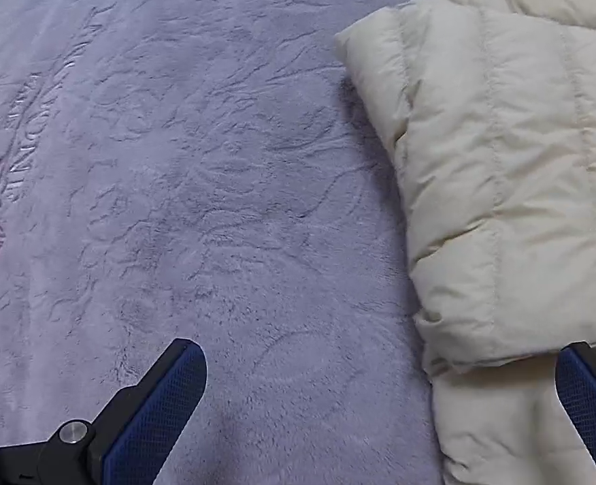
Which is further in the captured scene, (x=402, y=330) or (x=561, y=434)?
(x=402, y=330)

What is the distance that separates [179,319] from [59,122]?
0.573ft

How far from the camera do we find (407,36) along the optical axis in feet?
0.536

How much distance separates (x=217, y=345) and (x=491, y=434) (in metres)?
0.107

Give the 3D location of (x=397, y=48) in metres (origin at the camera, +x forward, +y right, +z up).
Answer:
(0.166, 0.041, 0.085)

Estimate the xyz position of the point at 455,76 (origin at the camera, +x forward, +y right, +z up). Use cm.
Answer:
(15.2, 6.2, 6.8)

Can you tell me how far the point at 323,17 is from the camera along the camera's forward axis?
0.231 metres

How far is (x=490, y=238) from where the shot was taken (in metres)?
0.130

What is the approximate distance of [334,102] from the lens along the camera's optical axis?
0.661 feet

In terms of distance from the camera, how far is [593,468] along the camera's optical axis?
0.098 meters

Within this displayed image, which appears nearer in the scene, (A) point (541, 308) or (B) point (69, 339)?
(A) point (541, 308)

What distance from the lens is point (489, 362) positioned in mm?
120

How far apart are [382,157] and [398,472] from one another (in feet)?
0.436

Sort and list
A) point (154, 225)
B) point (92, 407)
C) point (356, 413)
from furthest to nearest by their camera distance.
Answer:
point (154, 225) → point (92, 407) → point (356, 413)

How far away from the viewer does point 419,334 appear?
0.151 m

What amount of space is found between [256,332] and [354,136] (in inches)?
3.93

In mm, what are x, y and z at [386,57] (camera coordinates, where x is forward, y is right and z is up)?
(167, 36, 81)

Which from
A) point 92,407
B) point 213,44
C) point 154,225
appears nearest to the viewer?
point 92,407

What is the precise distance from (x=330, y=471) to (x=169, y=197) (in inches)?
5.48

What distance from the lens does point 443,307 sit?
12.9 centimetres

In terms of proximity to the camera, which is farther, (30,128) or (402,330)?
(30,128)

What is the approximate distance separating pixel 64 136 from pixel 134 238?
0.107m

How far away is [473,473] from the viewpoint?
11.2 cm
